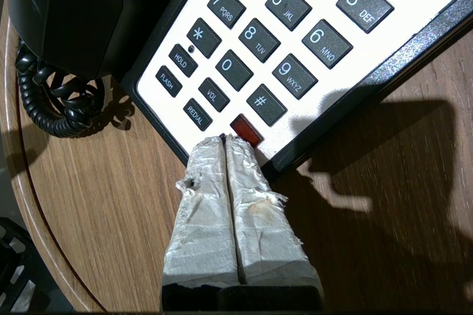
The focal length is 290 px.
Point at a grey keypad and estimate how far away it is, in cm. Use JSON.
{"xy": [324, 41], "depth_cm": 10.0}
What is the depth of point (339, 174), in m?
0.143
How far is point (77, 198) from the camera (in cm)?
22.5
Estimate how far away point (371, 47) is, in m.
0.094
